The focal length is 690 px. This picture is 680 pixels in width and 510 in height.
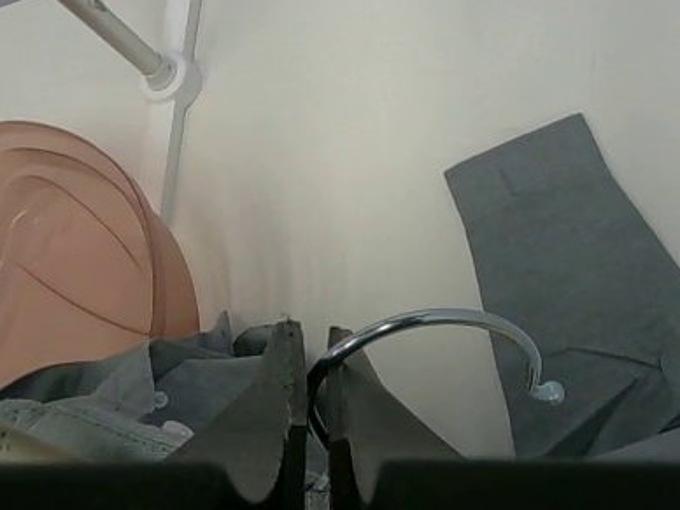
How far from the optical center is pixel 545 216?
520 millimetres

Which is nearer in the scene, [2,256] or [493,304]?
[493,304]

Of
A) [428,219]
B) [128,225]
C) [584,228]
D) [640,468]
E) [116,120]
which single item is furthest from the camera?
[116,120]

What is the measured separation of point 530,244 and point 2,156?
487 millimetres

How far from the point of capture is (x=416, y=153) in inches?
22.75

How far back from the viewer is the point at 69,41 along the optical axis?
789 millimetres

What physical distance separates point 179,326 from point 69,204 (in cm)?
22.1

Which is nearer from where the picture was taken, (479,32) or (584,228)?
(584,228)

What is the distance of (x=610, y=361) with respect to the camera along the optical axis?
475mm

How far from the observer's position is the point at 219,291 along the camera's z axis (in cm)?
61.3

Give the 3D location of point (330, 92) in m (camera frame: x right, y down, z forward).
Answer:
(-0.009, -0.149, 0.629)

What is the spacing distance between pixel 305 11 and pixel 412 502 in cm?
68.1

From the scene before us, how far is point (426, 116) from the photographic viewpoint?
58.4 centimetres

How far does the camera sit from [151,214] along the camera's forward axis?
1.727 feet

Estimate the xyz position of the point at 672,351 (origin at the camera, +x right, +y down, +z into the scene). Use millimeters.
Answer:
(222, 64, 461)

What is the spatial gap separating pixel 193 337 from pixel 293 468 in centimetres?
46.1

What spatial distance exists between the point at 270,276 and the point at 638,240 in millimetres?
294

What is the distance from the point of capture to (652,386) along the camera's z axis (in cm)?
45.9

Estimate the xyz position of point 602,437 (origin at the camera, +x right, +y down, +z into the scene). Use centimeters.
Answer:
(17.5, 12.2, 46.1)

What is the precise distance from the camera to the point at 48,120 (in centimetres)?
76.5

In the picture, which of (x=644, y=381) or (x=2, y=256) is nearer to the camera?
(x=644, y=381)

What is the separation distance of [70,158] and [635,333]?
47.7 cm

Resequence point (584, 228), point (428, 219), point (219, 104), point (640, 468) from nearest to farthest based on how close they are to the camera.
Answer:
point (640, 468)
point (584, 228)
point (428, 219)
point (219, 104)
